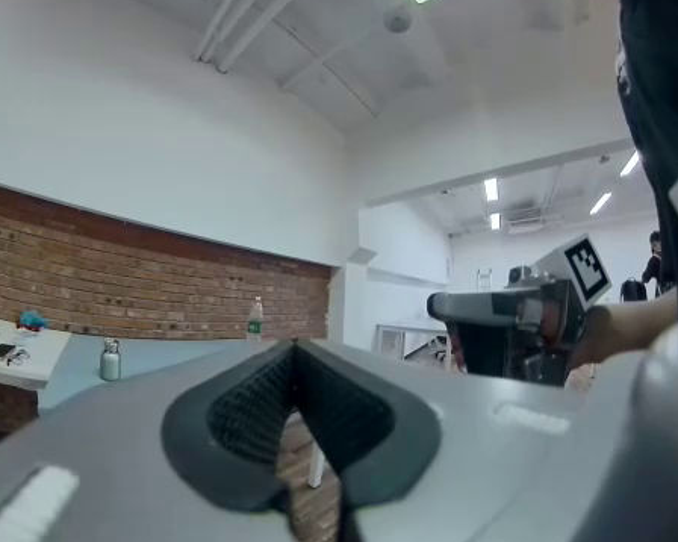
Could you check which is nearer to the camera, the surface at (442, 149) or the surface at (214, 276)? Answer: The surface at (214, 276)
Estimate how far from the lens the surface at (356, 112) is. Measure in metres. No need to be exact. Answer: 2.1 m
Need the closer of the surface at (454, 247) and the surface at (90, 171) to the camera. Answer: The surface at (90, 171)
